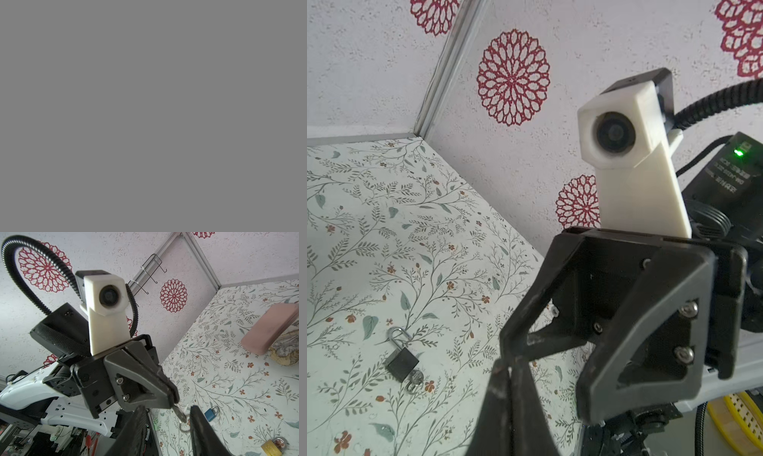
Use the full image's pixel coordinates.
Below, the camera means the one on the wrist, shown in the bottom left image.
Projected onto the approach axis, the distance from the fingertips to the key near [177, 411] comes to 0.7 cm.
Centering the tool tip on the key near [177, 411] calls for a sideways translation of 0.9 cm right.
